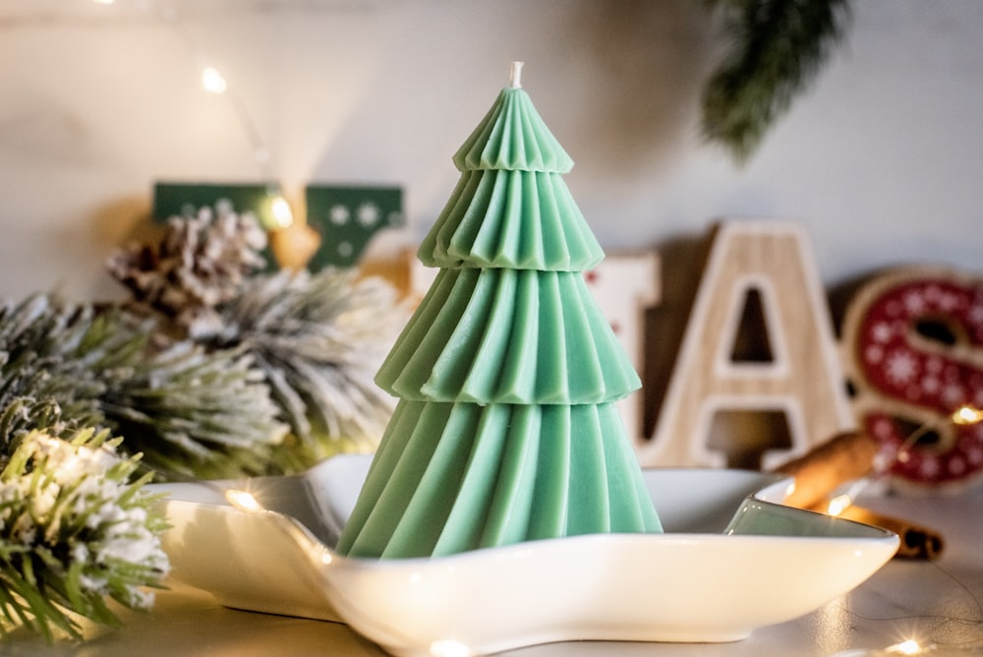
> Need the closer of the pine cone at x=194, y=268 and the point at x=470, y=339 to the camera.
The point at x=470, y=339.
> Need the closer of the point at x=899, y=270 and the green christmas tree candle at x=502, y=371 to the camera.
The green christmas tree candle at x=502, y=371.
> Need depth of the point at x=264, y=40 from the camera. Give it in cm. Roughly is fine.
Roughly 60 cm.
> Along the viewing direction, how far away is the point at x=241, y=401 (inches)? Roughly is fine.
Roughly 18 in.
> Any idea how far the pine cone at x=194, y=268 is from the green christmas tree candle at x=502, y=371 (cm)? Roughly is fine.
Roughly 19 cm.
